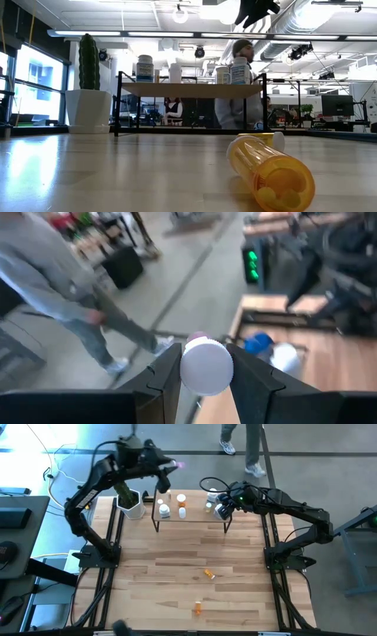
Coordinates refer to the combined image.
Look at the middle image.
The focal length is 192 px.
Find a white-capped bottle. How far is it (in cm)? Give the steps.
Location: (205, 366)
Edge pixels: (197, 394), (216, 341)
Size in pixels = √((216 − 197)² + (394 − 341)²) = 56 px
True size ≈ 2.7 cm
Depth = focal length × true size / size in pixels = 192 × 2.7 / 56 = 9.3 cm
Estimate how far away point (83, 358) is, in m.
2.279
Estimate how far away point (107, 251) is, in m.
3.502
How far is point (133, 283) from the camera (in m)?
3.390
